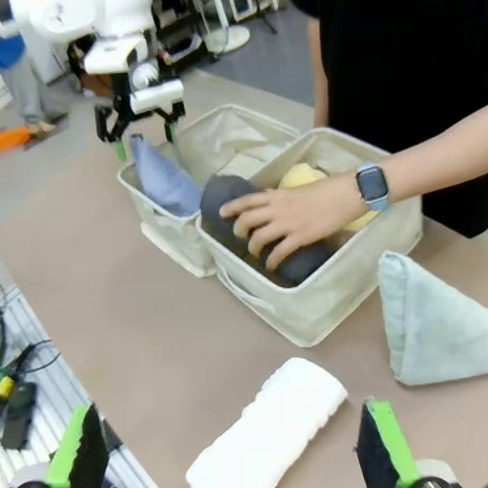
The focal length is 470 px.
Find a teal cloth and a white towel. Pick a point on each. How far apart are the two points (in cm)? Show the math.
Teal cloth: at (442, 335), depth ~ 51.5 cm
White towel: at (249, 458), depth ~ 52.0 cm
Gap in the image plane ~ 26.6 cm
Depth gap = 52.0 - 51.5 = 0.5 cm
Total distance = sqrt(gap in the image plane**2 + depth gap**2) = sqrt(26.6**2 + 0.5**2) = 26.6 cm
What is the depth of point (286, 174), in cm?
75.8
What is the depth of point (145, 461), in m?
0.62
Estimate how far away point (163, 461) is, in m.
0.62
